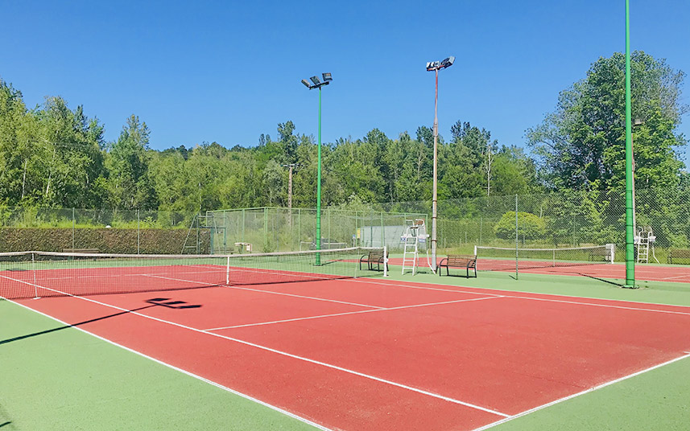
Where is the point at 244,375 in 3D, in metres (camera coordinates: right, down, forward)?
(-1.04, 1.67, 5.39)

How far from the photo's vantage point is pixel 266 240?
1185 inches

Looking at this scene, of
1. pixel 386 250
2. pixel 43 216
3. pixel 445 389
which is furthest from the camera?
pixel 43 216

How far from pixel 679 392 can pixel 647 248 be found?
25278 mm

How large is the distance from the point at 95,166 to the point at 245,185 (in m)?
17.1

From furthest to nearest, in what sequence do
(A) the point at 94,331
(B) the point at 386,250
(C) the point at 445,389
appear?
(B) the point at 386,250 → (A) the point at 94,331 → (C) the point at 445,389

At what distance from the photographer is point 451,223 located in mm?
34875

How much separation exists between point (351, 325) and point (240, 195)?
5566 centimetres

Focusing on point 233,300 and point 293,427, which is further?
point 233,300

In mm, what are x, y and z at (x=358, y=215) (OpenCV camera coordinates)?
(975, 29, 37000)

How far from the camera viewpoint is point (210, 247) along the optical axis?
3300 cm

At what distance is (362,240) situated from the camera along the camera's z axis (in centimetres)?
3588

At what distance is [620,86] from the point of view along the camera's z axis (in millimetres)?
42156

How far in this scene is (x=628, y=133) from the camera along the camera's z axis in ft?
47.6

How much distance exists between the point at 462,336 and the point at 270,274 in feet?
42.1

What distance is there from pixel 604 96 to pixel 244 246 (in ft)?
105

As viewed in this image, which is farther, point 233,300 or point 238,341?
point 233,300

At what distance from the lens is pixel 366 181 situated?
72500mm

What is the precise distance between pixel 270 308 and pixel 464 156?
68505 mm

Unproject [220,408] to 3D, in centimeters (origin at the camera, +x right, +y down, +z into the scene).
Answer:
(-104, 161, 434)

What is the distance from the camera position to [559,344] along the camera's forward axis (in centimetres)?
706

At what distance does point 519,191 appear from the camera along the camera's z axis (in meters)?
71.9

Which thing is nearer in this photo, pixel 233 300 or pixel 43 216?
pixel 233 300
